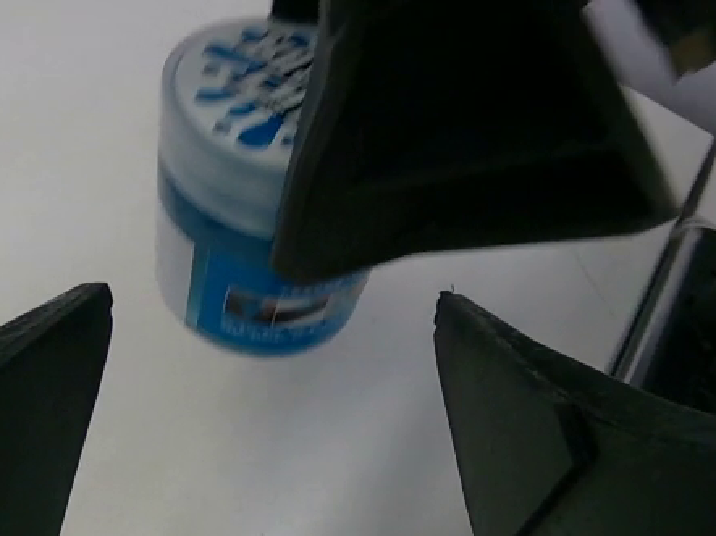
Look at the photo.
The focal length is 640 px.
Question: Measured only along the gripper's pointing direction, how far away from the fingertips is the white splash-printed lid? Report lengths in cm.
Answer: Roughly 4.1 cm.

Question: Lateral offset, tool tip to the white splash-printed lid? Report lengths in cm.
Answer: About 0.8 cm to the left.

